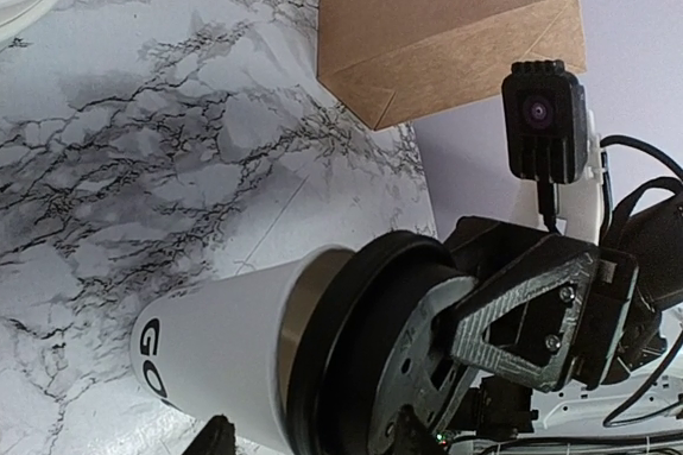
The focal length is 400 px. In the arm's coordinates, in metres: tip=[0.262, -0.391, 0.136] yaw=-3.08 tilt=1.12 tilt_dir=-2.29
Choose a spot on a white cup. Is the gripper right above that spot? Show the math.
White cup: pixel (214, 349)
Where the gripper would land: (303, 431)
Error right in the picture ≈ 0.009 m, after correcting for the viewing angle (in raw pixels, the point is left of the landing spot)
Error up in the picture ≈ 0.020 m
Picture right, in the arm's axes = (cos(yaw), sin(yaw)) = (cos(-3.08), sin(-3.08)) = (-0.998, -0.062)
Picture up, in the arm's axes = (-sin(yaw), cos(yaw)) = (0.062, -0.998)
Move = error right × picture right + error up × picture up = 0.009 × (-0.998, -0.062) + 0.020 × (0.062, -0.998) = (-0.008, -0.021) m
Goal = tip + move = (0.262, -0.391) + (-0.008, -0.021) = (0.254, -0.412) m
Distance to move = √((-0.008)² + (-0.021)²) = 0.022 m
Lined up (within 0.02 m)? 0.022 ≥ 0.02, so no
